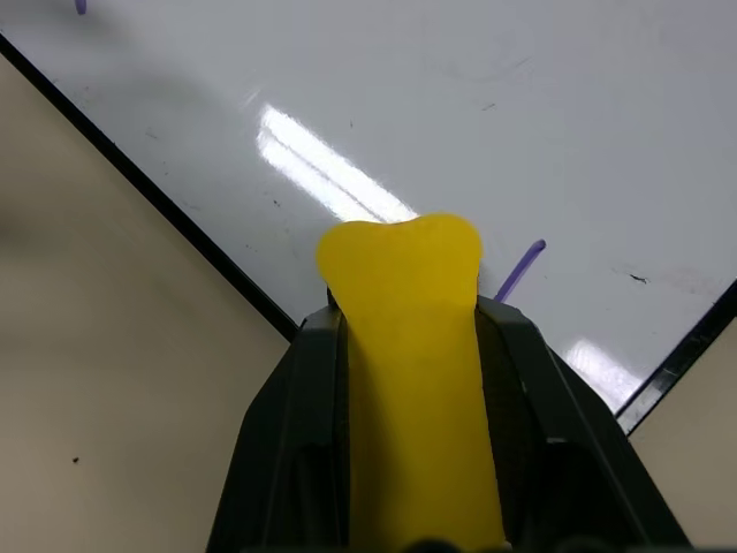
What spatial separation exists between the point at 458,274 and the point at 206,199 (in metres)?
0.079

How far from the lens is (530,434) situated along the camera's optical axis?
6.5cm

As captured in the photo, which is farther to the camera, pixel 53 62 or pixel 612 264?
pixel 53 62

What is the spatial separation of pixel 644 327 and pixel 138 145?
150 mm

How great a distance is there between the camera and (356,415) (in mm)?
86

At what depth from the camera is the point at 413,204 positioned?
127 mm

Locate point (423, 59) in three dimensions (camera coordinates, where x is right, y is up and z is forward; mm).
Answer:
(18, 63, 132)

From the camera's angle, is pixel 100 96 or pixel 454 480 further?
pixel 100 96

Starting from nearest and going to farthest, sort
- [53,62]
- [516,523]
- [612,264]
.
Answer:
[516,523]
[612,264]
[53,62]

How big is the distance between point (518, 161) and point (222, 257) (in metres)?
0.086

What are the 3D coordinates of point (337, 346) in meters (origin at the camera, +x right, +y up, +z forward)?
(-0.004, -0.012, 0.080)

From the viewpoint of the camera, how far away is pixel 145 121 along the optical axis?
14.2 centimetres

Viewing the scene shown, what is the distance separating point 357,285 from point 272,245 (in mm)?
41

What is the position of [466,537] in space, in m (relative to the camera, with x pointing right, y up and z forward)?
(0.018, -0.045, 0.077)

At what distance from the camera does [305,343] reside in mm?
80

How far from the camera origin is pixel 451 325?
3.65 inches

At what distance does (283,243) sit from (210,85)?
58mm

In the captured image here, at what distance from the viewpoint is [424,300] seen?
0.312ft

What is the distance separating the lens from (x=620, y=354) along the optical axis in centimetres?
10.6

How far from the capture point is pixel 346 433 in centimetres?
7.4

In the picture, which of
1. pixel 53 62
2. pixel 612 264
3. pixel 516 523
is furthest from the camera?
pixel 53 62

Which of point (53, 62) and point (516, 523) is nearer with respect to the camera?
point (516, 523)

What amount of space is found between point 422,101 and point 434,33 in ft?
0.071
